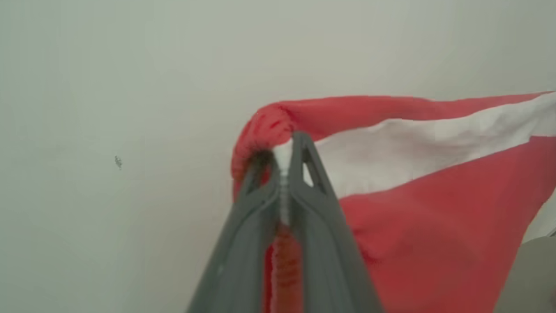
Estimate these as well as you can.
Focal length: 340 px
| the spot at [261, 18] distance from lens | 27 centimeters |
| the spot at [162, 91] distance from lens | 25 centimeters |
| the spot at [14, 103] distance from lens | 21 centimeters |
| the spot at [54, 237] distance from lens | 25 centimeters |
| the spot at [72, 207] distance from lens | 25 centimeters |
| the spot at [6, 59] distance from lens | 19 centimeters |
